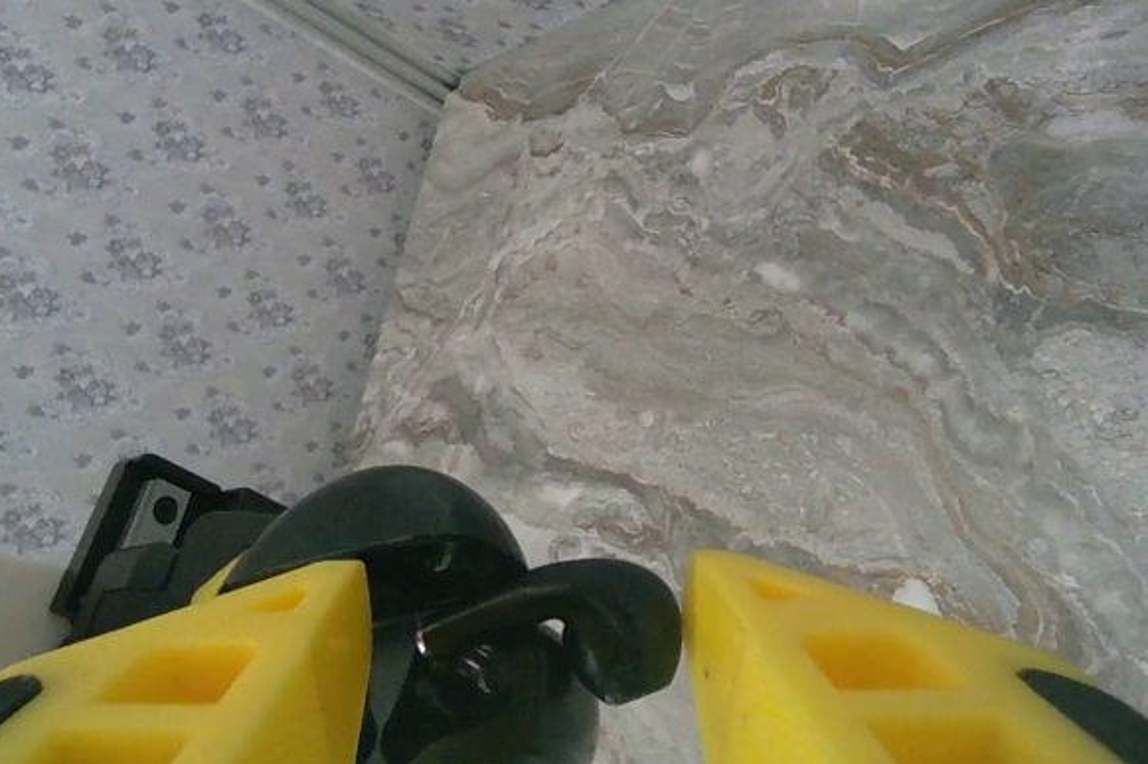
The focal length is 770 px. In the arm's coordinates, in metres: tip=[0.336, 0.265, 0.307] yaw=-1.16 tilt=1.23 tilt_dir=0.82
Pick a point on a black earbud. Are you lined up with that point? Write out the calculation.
Black earbud: pixel (619, 614)
Going straight down, the gripper lands at: (590, 606)
Gap right in the image: about 0.001 m
Gap up in the image: about 0.000 m
Image right, in the arm's axes = (cos(yaw), sin(yaw)) = (cos(-1.16), sin(-1.16)) = (0.399, -0.917)
Image up, in the arm's axes = (-sin(yaw), cos(yaw)) = (0.917, 0.399)
Move = gap right * image right + gap up * image up = 0.001 * (0.399, -0.917) + 0.000 * (0.917, 0.399) = (0.000, -0.001) m
New position = tip + move = (0.336, 0.265) + (0.000, -0.001) = (0.336, 0.264) m
Length of the move = sqrt(0.000^2 + (-0.001)^2) = 0.001 m
Lined up (within 0.02 m)? 0.001 < 0.02, so yes
